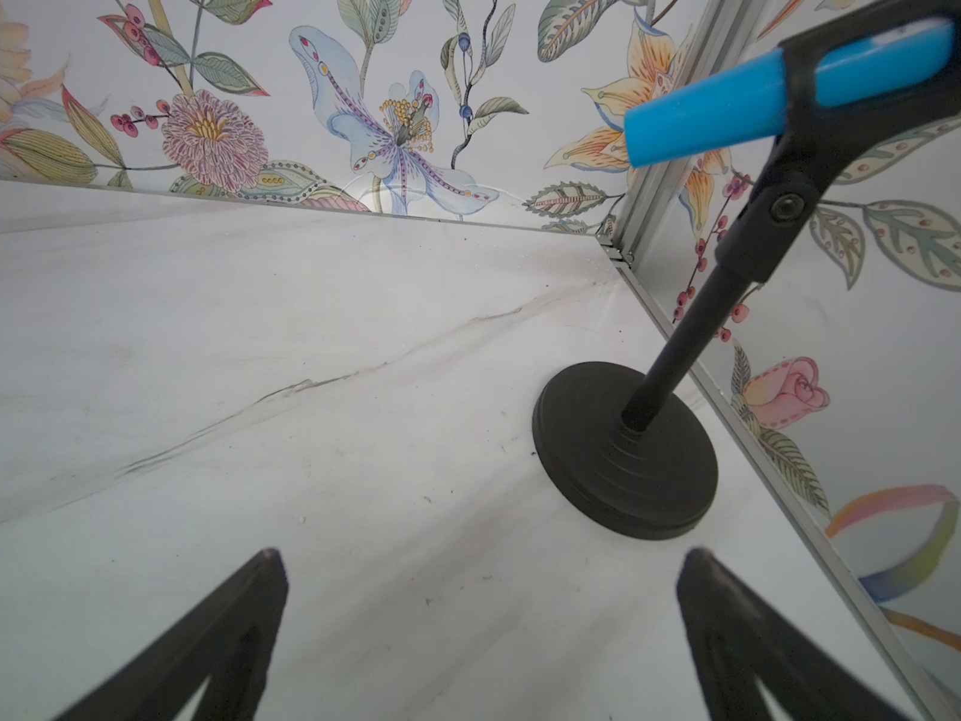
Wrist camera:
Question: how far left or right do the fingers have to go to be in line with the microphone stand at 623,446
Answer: right 8.4 centimeters

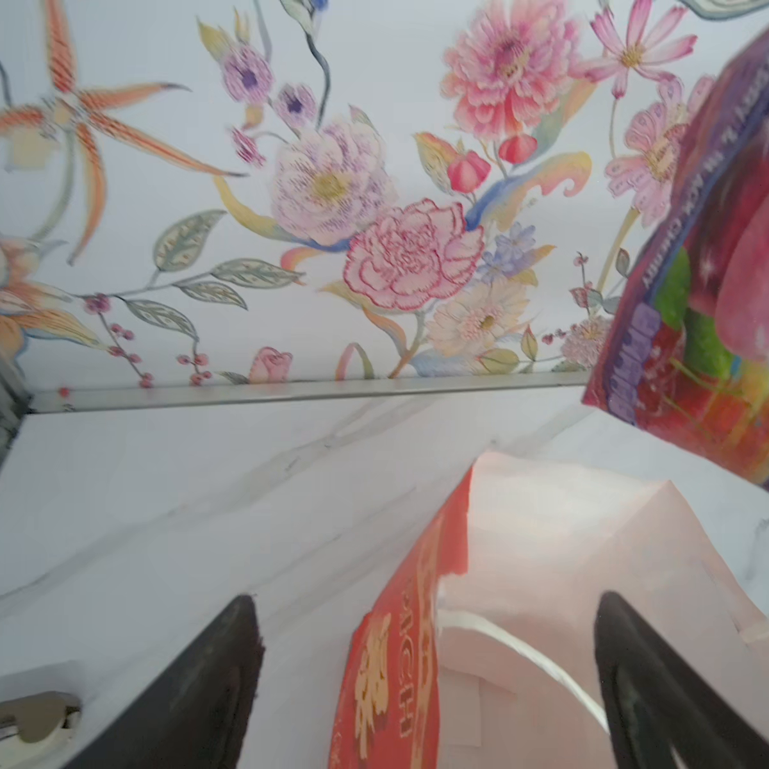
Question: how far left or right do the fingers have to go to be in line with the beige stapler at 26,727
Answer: left 26.4 centimeters

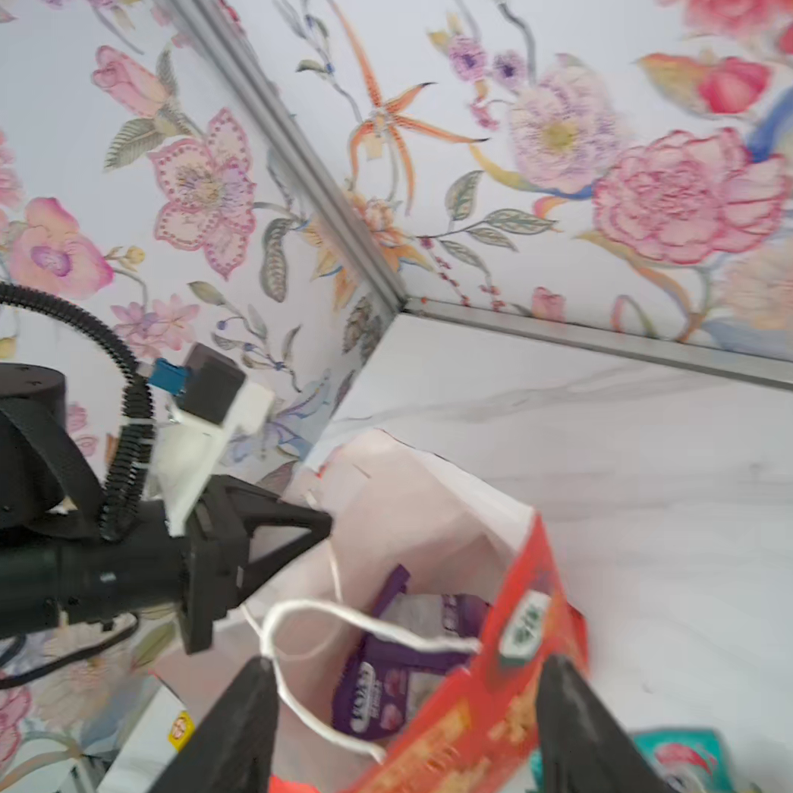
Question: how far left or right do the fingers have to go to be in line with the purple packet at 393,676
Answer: left 1.1 centimeters

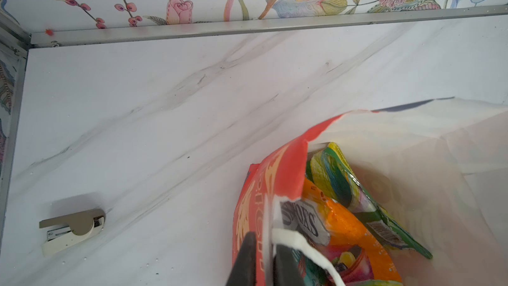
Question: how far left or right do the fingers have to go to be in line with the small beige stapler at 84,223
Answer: left 22.5 centimeters

